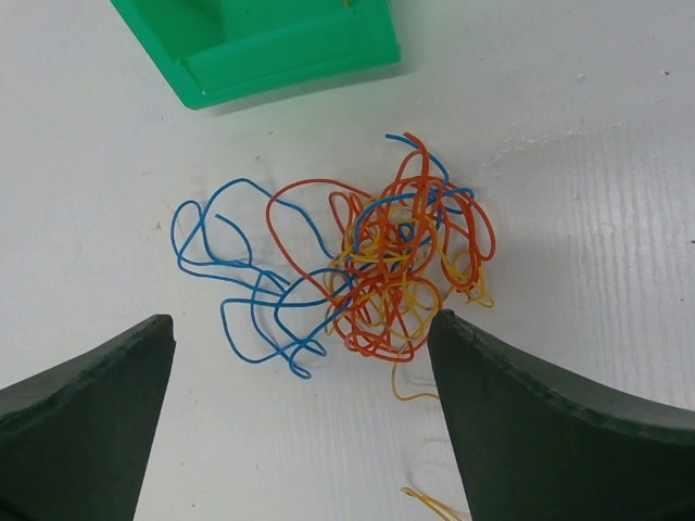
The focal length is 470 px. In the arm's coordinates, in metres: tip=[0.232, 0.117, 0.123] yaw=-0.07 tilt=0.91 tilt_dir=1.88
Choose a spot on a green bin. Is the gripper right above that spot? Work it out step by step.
Green bin: pixel (231, 49)
Going straight down, the gripper lands at: (371, 294)
Error right in the picture ≈ -0.067 m
Error up in the picture ≈ 0.118 m
Picture right, in the arm's axes = (cos(yaw), sin(yaw)) = (cos(-0.07), sin(-0.07)) = (0.998, -0.070)
Picture up, in the arm's axes = (-sin(yaw), cos(yaw)) = (0.070, 0.998)
Move = error right × picture right + error up × picture up = -0.067 × (0.998, -0.070) + 0.118 × (0.070, 0.998) = (-0.059, 0.122) m
New position = tip + move = (0.232, 0.117) + (-0.059, 0.122) = (0.173, 0.239) m
Length of the move = √((-0.059)² + 0.122²) = 0.136 m
Lined up (within 0.02 m)? 0.136 ≥ 0.02, so no
